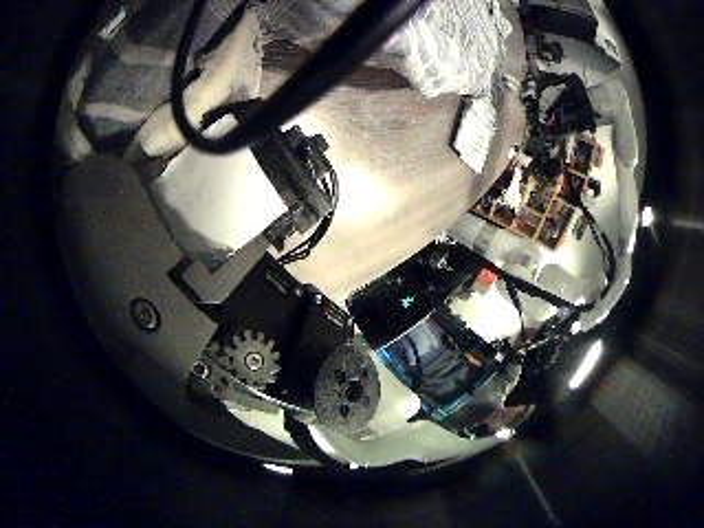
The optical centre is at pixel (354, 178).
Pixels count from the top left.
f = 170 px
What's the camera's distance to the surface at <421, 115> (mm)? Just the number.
179

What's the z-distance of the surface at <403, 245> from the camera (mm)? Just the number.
252

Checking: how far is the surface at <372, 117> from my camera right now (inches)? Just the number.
5.9

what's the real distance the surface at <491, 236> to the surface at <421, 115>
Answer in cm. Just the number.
40.5

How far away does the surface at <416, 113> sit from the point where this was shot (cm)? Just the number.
17.5

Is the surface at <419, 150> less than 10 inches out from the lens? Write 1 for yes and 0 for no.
1

